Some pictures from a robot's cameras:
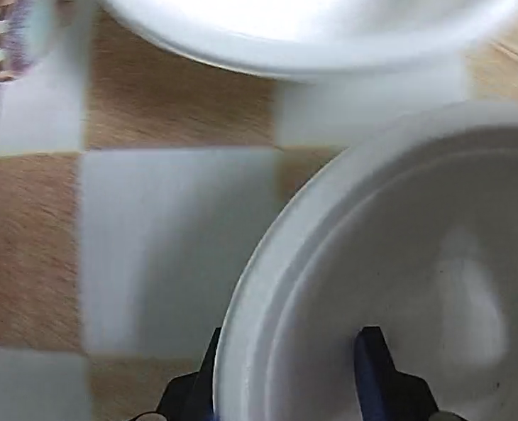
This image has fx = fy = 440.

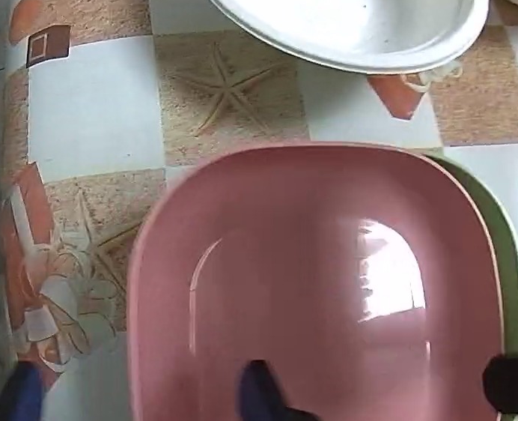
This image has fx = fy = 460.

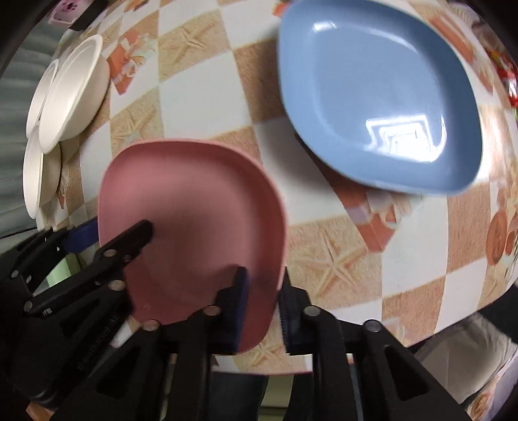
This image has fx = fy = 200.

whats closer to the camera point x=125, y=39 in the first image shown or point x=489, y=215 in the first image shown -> Point x=125, y=39 in the first image shown and point x=489, y=215 in the first image shown differ in depth, and the closer of them is point x=489, y=215 in the first image shown.
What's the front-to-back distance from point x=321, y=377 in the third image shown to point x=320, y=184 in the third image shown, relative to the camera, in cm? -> From the camera, point x=320, y=184 in the third image shown is more distant than point x=321, y=377 in the third image shown by 10.1 cm.
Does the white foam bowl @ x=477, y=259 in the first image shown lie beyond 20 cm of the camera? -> No
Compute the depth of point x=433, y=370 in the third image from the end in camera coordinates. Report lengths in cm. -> The scene depth at point x=433, y=370 in the third image from the end is 11.6 cm.
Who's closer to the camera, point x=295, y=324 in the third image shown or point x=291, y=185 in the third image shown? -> From the camera's viewpoint, the closer of point x=295, y=324 in the third image shown and point x=291, y=185 in the third image shown is point x=295, y=324 in the third image shown.
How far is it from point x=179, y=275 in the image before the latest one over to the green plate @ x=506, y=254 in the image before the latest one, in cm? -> Straight-line distance, point x=179, y=275 in the image before the latest one to the green plate @ x=506, y=254 in the image before the latest one: 12.8 cm.
